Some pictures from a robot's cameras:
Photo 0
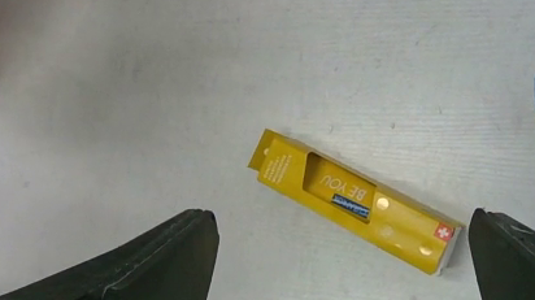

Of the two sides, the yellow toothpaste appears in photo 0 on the right.
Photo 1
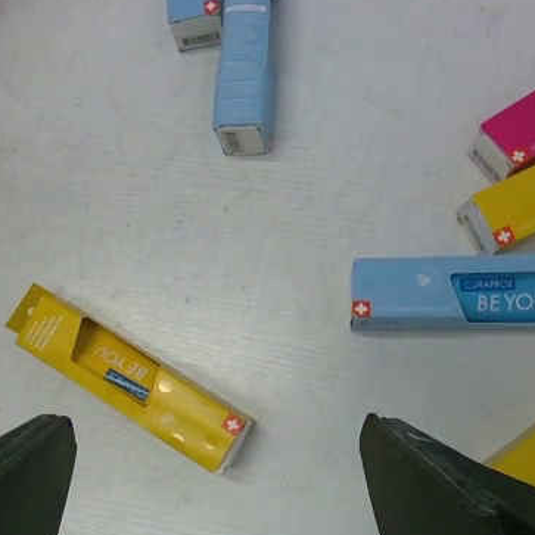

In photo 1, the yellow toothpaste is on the left.
